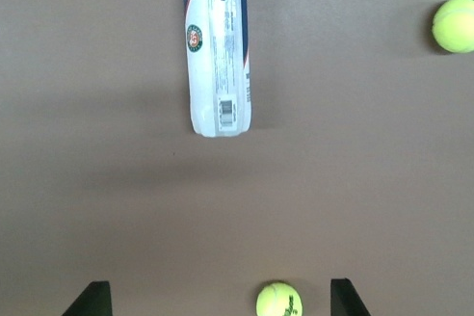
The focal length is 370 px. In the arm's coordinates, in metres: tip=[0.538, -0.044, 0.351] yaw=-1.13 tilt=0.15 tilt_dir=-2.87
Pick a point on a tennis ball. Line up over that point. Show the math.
Tennis ball: pixel (279, 308)
Where the gripper would land: (240, 133)
Offset right in the image ≈ 0.053 m
Offset up in the image ≈ -0.256 m
Image right, in the arm's axes = (cos(yaw), sin(yaw)) = (cos(-1.13), sin(-1.13)) = (0.427, -0.904)
Image up, in the arm's axes = (-sin(yaw), cos(yaw)) = (0.904, 0.427)
Move = offset right · image right + offset up · image up = 0.053 · (0.427, -0.904) + (-0.256) · (0.904, 0.427) = (-0.209, -0.157) m
Goal = tip + move = (0.538, -0.044) + (-0.209, -0.157) = (0.329, -0.201) m
Distance to move = √((-0.209)² + (-0.157)²) = 0.261 m
Already lined up (within 0.02 m)? 0.261 ≥ 0.02, so no
